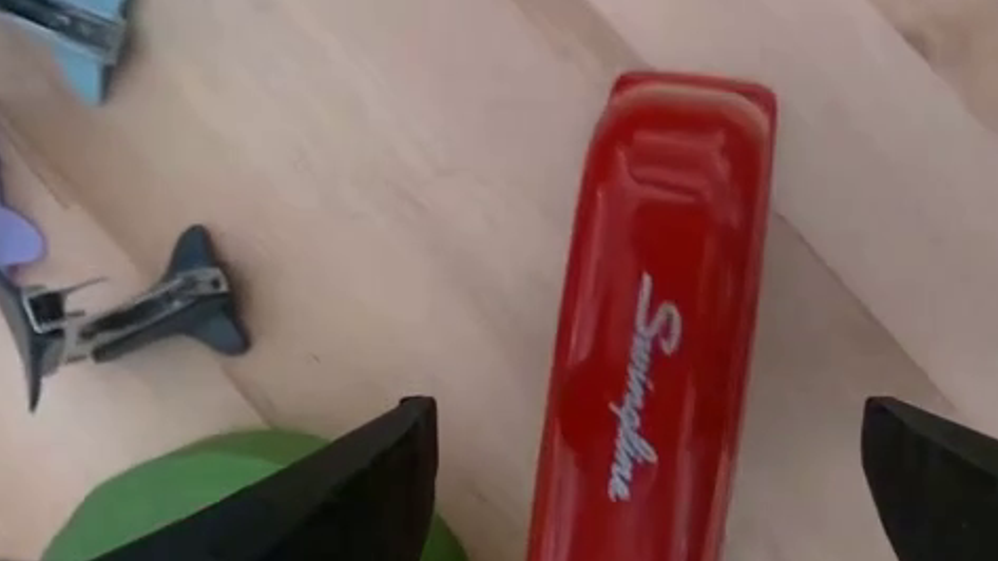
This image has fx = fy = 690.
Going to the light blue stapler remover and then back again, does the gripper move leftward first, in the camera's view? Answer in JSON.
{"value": "yes"}

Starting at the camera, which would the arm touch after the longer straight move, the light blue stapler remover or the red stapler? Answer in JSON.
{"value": "the light blue stapler remover"}

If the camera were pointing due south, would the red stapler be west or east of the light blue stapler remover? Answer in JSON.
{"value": "west"}

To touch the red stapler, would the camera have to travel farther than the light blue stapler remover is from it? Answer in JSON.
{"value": "no"}

